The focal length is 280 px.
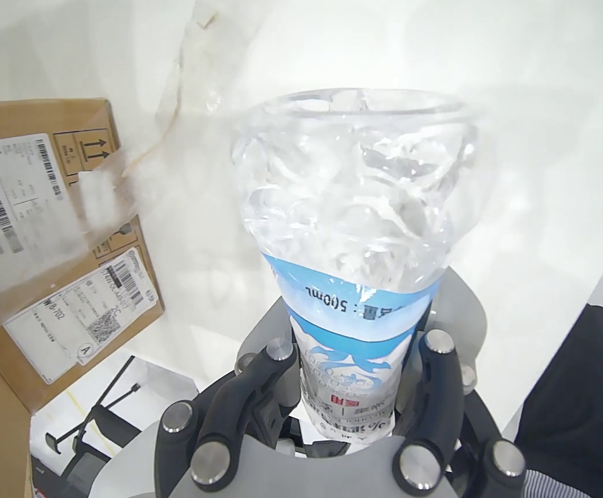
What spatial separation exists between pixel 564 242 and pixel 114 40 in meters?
0.357

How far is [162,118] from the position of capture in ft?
0.797

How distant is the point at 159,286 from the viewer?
35.0cm

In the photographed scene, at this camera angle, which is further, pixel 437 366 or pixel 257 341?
pixel 257 341

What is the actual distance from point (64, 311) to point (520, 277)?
0.365 metres

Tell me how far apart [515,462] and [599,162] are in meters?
0.160

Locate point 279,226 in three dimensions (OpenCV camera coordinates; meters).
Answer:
(-0.005, -0.005, 0.070)

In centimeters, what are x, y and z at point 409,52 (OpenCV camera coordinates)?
(6.0, -10.9, 15.3)

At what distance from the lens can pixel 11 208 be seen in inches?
8.08

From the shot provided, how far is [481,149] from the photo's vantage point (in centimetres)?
15.4

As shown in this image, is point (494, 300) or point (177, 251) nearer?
point (494, 300)

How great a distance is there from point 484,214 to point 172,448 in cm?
18.8

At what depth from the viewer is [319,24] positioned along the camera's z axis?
0.166 m

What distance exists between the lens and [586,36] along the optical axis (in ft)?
0.383

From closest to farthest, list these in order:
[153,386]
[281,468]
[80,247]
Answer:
1. [281,468]
2. [80,247]
3. [153,386]

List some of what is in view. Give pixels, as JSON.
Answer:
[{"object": "water bottle", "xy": [353, 208]}]

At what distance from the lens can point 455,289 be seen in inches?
3.77

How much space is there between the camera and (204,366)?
38.2 cm
